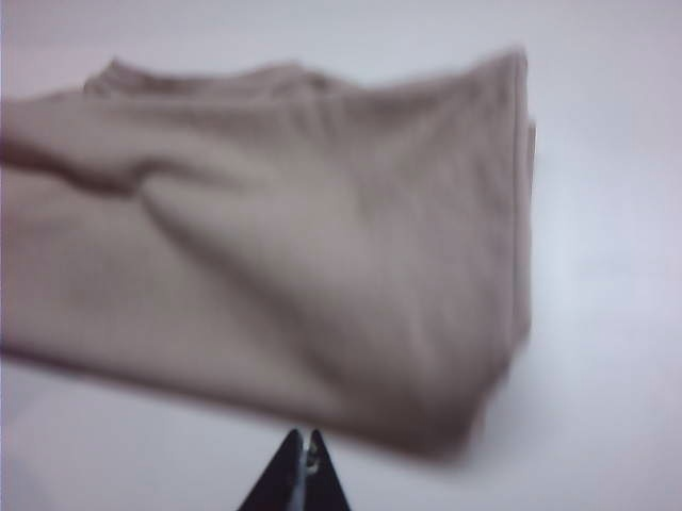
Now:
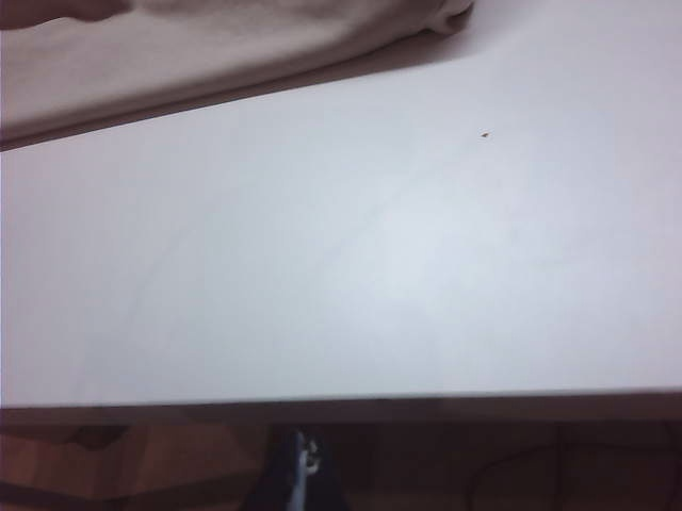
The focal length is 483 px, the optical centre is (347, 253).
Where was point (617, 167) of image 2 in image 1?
out of view
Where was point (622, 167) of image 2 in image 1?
out of view
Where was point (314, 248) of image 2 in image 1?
out of view
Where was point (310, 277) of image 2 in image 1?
out of view
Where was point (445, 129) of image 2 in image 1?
out of view
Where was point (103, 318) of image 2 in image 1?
out of view
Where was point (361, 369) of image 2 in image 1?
out of view
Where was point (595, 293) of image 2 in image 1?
out of view
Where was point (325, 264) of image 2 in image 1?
out of view
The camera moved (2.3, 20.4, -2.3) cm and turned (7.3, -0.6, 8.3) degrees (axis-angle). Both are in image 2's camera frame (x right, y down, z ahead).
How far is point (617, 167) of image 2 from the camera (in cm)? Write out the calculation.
Match in image 1: out of view, so can't triangulate
Depth by eye: about 15.9 cm
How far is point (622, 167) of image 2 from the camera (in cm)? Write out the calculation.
Match in image 1: out of view, so can't triangulate
Depth by eye: about 15.9 cm
